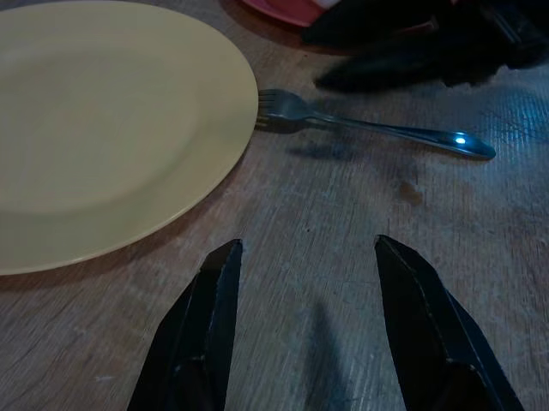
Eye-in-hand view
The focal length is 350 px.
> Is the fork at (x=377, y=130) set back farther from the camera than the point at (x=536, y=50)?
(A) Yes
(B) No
A
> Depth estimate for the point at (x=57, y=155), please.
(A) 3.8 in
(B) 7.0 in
B
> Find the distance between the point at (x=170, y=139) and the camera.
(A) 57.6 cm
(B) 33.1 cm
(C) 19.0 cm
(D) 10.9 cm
C
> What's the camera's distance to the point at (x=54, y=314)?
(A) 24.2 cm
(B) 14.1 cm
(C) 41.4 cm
B
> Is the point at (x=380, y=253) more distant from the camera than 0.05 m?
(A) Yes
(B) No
A
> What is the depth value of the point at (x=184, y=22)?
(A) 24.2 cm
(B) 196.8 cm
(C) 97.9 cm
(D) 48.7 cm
A
